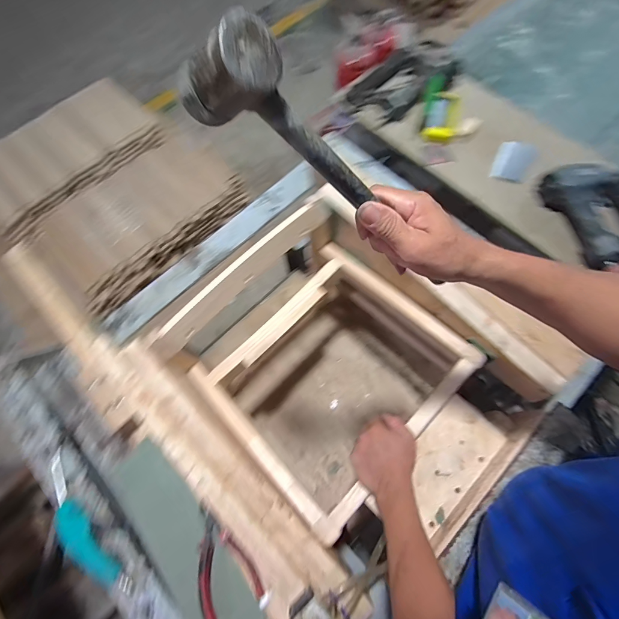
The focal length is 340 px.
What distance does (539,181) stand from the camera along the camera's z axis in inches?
26.32

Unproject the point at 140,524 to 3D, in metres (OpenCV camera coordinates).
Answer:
(-0.264, 0.336, 0.529)

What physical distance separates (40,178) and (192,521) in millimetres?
1569

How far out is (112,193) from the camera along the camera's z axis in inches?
53.86

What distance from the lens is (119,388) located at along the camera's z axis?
1.835 feet

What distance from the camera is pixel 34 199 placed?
1407 millimetres

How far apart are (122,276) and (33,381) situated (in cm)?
72.8

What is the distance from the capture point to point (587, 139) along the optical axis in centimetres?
93.7

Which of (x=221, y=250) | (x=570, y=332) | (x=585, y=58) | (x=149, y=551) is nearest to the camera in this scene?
(x=570, y=332)

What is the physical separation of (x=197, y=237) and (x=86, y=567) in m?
1.159

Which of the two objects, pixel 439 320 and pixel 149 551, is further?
pixel 439 320

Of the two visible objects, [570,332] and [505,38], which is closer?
[570,332]

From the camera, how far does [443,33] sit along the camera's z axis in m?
2.010

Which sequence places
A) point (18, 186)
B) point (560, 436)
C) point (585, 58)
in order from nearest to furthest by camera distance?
point (560, 436) → point (585, 58) → point (18, 186)

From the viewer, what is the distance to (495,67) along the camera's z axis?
1.091 m

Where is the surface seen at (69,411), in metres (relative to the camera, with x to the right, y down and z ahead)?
(-0.440, 0.187, 0.620)

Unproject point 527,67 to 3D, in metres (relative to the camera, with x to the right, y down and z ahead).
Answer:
(0.682, -0.757, 1.059)

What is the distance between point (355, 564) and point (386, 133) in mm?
978

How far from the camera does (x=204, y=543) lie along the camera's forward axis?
51.2cm

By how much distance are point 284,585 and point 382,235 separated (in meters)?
0.496

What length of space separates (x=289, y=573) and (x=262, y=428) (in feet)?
1.708

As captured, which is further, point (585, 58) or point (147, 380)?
point (585, 58)

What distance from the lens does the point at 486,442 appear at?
0.590m
